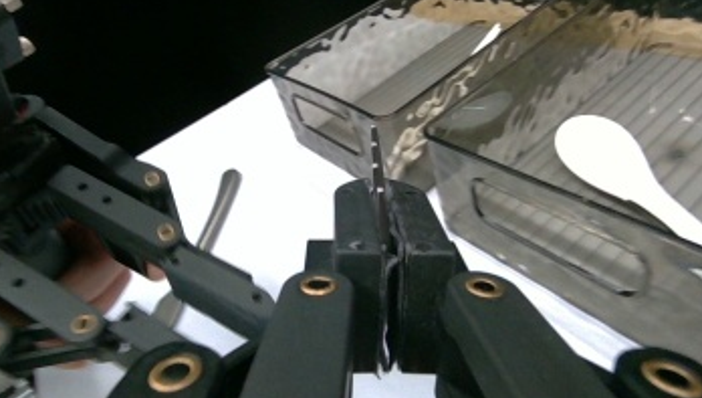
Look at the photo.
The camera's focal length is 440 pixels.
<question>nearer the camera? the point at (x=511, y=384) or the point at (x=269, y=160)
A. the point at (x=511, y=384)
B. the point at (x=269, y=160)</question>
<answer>A.</answer>
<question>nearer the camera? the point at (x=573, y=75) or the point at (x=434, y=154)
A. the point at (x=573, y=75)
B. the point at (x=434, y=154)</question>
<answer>B.</answer>
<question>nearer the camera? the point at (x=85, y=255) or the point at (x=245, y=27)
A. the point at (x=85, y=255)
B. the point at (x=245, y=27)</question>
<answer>A.</answer>
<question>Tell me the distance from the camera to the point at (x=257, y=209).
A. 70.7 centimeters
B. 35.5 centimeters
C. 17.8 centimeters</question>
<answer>B.</answer>
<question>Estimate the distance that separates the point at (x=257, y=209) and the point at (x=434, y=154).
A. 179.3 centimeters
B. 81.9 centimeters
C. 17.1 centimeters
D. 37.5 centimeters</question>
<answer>C.</answer>
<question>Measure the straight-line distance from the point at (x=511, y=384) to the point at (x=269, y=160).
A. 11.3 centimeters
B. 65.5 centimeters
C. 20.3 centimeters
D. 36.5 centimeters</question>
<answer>D.</answer>
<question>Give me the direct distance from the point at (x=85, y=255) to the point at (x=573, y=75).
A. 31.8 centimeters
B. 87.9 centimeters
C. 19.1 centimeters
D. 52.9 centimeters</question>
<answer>A.</answer>
